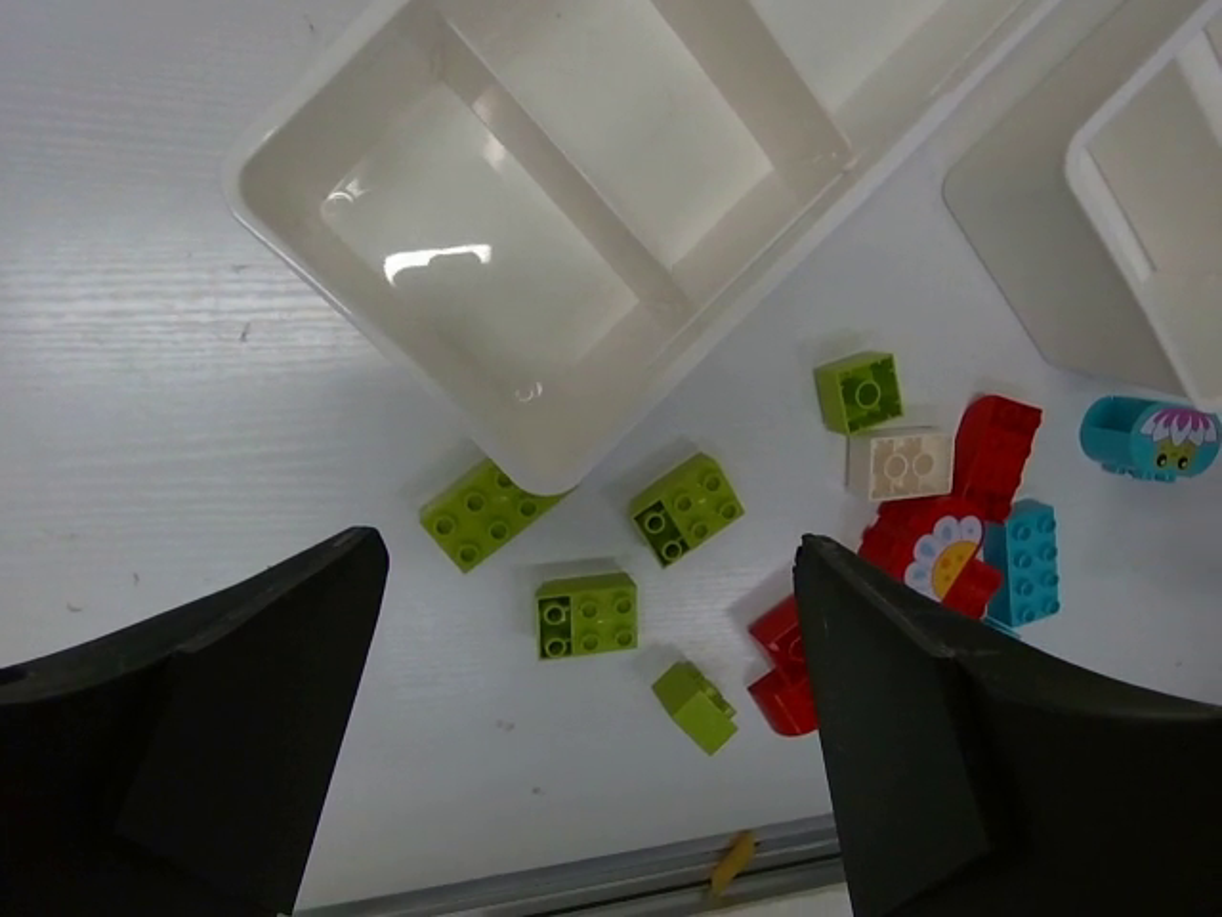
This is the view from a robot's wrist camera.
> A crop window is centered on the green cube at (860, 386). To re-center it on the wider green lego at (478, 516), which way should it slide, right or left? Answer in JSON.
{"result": "left"}
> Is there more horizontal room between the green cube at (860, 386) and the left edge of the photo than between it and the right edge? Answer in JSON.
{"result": "yes"}
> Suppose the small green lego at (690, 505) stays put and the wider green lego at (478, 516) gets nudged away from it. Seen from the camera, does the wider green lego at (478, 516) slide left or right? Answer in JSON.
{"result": "left"}
